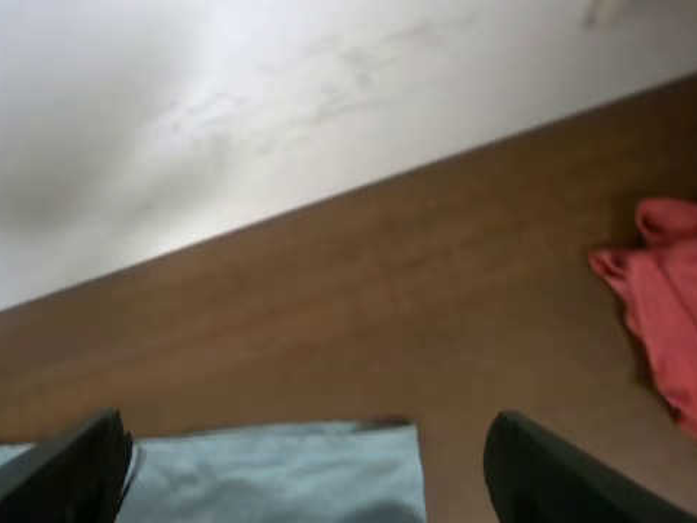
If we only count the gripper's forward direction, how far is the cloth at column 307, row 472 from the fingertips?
About 24.1 centimeters

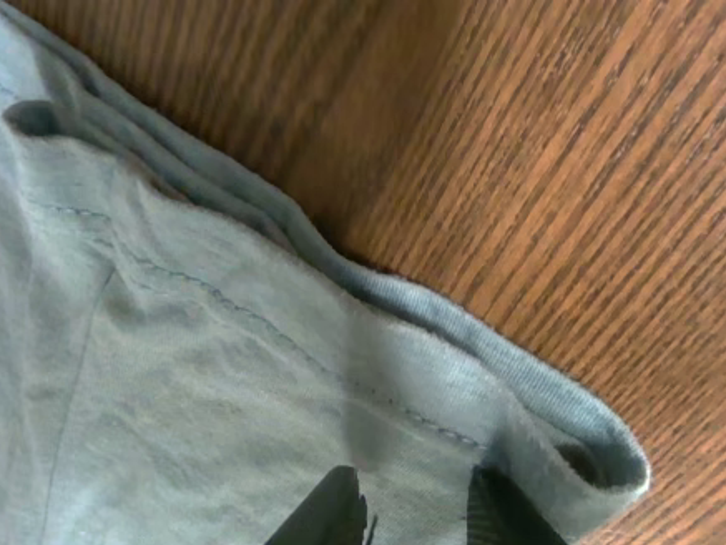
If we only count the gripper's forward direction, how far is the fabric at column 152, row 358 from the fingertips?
About 2.6 centimeters

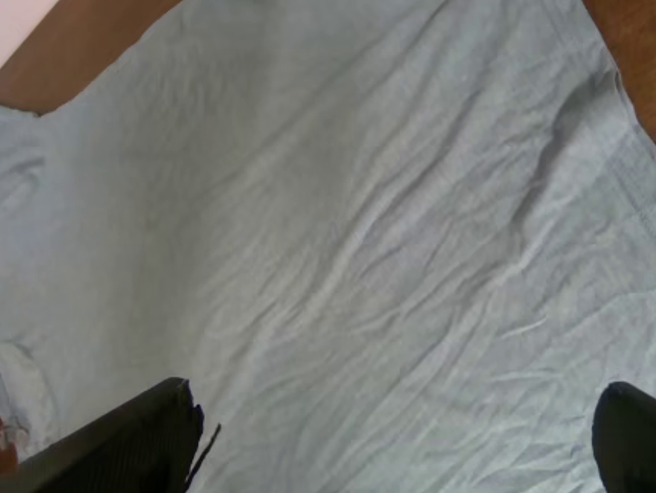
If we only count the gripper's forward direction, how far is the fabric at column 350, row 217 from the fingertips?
About 26.0 centimeters

